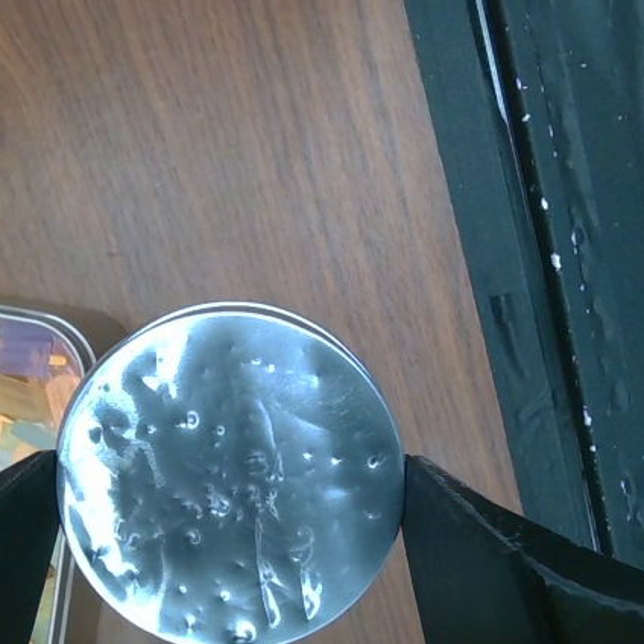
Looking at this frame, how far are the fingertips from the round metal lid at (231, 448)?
Approx. 22 millimeters.

